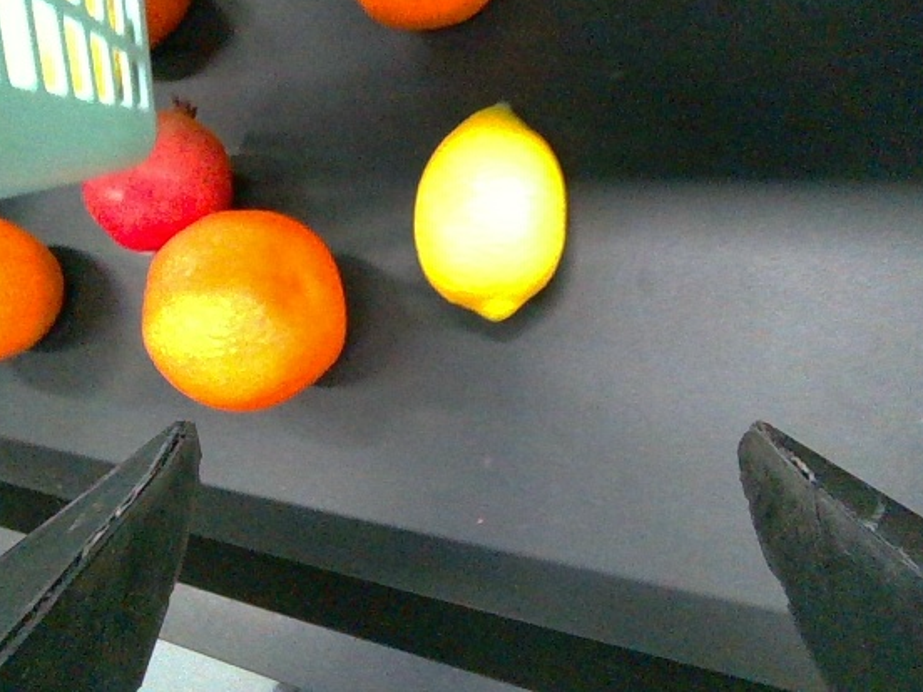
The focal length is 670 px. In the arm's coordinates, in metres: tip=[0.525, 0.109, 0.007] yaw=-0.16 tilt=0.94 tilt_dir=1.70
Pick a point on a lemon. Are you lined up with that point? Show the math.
Lemon: at (489, 213)
Where the gripper would land if lowered straight down: (597, 514)
Offset right in the picture ≈ -0.027 m
Offset up in the picture ≈ 0.113 m
Picture right, in the arm's axes = (cos(yaw), sin(yaw)) = (cos(-0.16), sin(-0.16)) = (0.987, -0.159)
Picture up, in the arm's axes = (-sin(yaw), cos(yaw)) = (0.159, 0.987)
Move = offset right * picture right + offset up * picture up = -0.027 * (0.987, -0.159) + 0.113 * (0.159, 0.987) = (-0.009, 0.116) m
New position = tip + move = (0.525, 0.109) + (-0.009, 0.116) = (0.516, 0.225) m
Length of the move = sqrt((-0.009)^2 + 0.116^2) = 0.116 m
Lined up (within 0.02 m)? 0.116 >= 0.02, so no
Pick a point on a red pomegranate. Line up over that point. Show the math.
Red pomegranate: at (158, 188)
Where the gripper would land if lowered straight down: (597, 514)
Offset right in the picture ≈ -0.192 m
Offset up in the picture ≈ 0.150 m
Picture right, in the arm's axes = (cos(yaw), sin(yaw)) = (cos(-0.16), sin(-0.16)) = (0.987, -0.159)
Picture up, in the arm's axes = (-sin(yaw), cos(yaw)) = (0.159, 0.987)
Move = offset right * picture right + offset up * picture up = -0.192 * (0.987, -0.159) + 0.150 * (0.159, 0.987) = (-0.166, 0.179) m
New position = tip + move = (0.525, 0.109) + (-0.166, 0.179) = (0.359, 0.288) m
Length of the move = sqrt((-0.166)^2 + 0.179^2) = 0.244 m
Lined up to begin with (within 0.02 m)? 0.244 >= 0.02, so no
